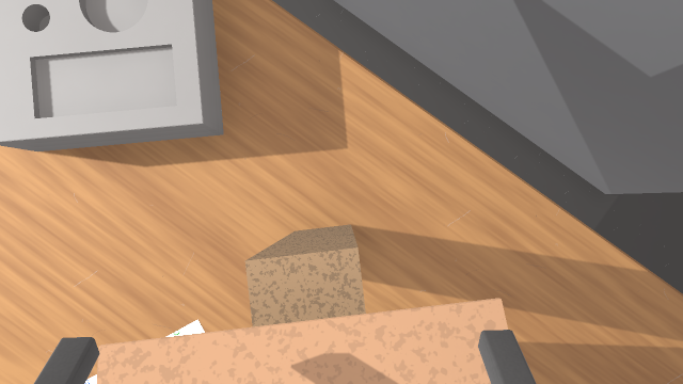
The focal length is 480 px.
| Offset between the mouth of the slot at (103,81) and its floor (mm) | 6 mm |
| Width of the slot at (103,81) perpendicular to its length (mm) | 44 mm |
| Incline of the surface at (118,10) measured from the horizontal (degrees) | 0 deg |
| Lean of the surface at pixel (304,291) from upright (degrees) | 90 deg |
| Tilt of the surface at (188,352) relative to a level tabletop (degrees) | 19 deg |
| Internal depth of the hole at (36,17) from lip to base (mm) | 19 mm |
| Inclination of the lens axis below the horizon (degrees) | 89 deg |
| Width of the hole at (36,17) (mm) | 20 mm |
